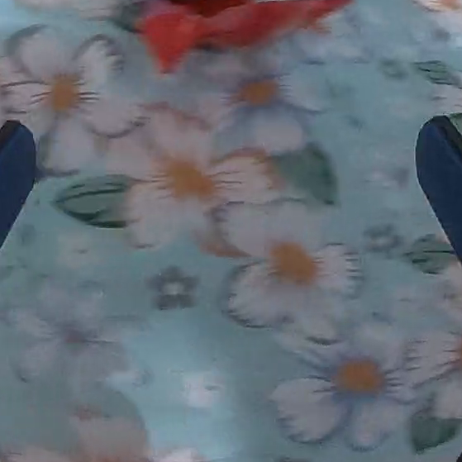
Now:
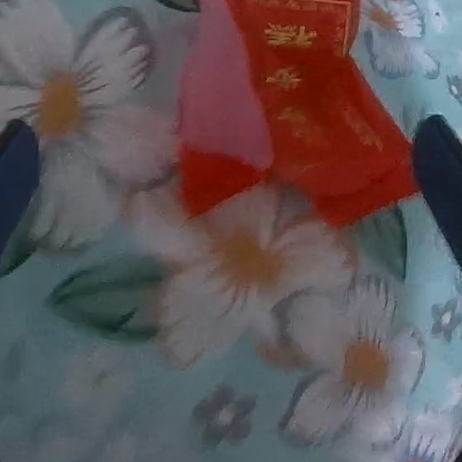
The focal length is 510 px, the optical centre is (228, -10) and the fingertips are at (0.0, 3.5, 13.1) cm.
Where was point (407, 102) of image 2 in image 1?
[334, 81]
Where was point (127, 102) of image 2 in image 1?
[105, 88]
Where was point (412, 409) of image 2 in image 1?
[355, 315]
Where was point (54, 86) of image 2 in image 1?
[58, 82]
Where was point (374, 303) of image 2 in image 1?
[301, 218]
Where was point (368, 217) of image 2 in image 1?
[293, 156]
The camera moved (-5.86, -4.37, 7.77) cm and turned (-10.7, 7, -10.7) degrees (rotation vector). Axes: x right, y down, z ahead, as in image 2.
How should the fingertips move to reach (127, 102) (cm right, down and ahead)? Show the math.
Match in image 1: (105, 88)
Lens distortion: small
Corrected for the turn = (105, 88) rotated by (10.7, -7, 10.7) degrees = (31, -37)
Disparity in y = -37 - 102 = -139 px
Pixels from centre = -37 - (-10) = -27 px
Depth = (focal length * move down - pixels from centre * move ahead) / disparity = (510 * (-4.37) - (-27) * 7.77) / (-139) = (-2228.7 - (-209.79)) / (-139) = -2018.91 / (-139) = 14.5 cm
Right of the camera = (x - centre x) * depth / focal length = (127 - 228) * 14.5 / 510 = -2.9 cm
Down from the camera = (y - centre y) * depth / focal length = (102 - (-10)) * 14.5 / 510 = 3.2 cm
From the fingertips = (right, down, depth) - fingertips = (-2.9, 3.2, 14.5) - (0.0, 3.5, 13.1) = (-2.9, -0.3, 1.4) cm
Is that point where the fingertips would close? maybe
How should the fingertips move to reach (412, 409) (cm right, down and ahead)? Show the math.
Match in image 1: (355, 315)
Lens distortion: too large to triangulate
Estimated depth ≈ 12.4 cm
Right of the camera ≈ 6.5 cm
Down from the camera ≈ 14.7 cm
From the fingertips = (right, down, depth) - fingertips = (6.5, 14.7, 12.4) - (0.0, 3.5, 13.1) = (6.5, 11.2, -0.7) cm
Is that point where the fingertips would close? no
